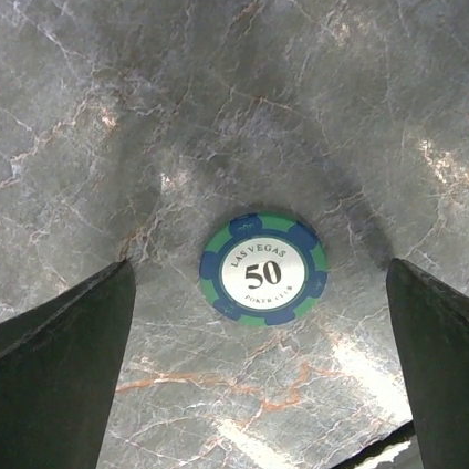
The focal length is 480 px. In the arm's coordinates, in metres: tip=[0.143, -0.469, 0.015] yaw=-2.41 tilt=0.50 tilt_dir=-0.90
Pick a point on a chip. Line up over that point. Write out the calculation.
Chip: pixel (263, 262)
Spot straight below the gripper: (260, 271)
Gap right in the image ≈ 0.001 m
Gap up in the image ≈ 0.004 m
Image right, in the arm's axes = (cos(yaw), sin(yaw)) = (cos(-2.41), sin(-2.41)) = (-0.744, -0.668)
Image up, in the arm's axes = (-sin(yaw), cos(yaw)) = (0.668, -0.744)
Move = gap right × image right + gap up × image up = 0.001 × (-0.744, -0.668) + 0.004 × (0.668, -0.744) = (0.002, -0.004) m
Target = tip + move = (0.143, -0.469) + (0.002, -0.004) = (0.145, -0.473) m
Length of the move = √(0.002² + (-0.004)²) = 0.004 m
Lined up before the move (within 0.02 m)? 0.004 < 0.02, so yes
